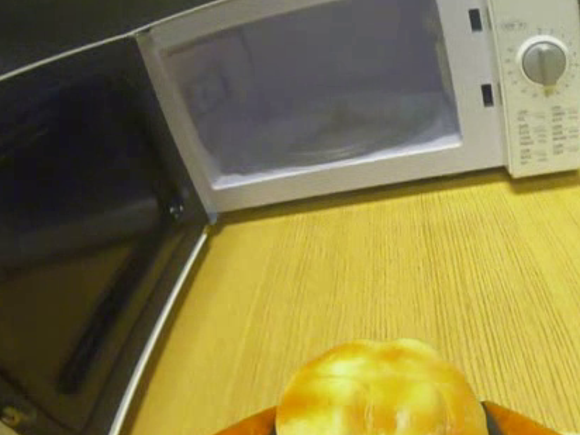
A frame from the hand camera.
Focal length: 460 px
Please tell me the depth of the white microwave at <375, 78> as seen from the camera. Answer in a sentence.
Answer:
The white microwave at <375, 78> is at a depth of 15.1 inches.
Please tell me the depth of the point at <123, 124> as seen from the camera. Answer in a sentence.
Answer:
The point at <123, 124> is at a depth of 13.7 inches.
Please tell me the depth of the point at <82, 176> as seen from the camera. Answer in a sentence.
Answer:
The point at <82, 176> is at a depth of 11.5 inches.
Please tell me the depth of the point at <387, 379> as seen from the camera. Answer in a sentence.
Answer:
The point at <387, 379> is at a depth of 4.6 inches.
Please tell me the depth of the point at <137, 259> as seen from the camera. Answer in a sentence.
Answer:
The point at <137, 259> is at a depth of 13.1 inches.
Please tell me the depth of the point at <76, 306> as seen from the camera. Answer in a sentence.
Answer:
The point at <76, 306> is at a depth of 10.1 inches.
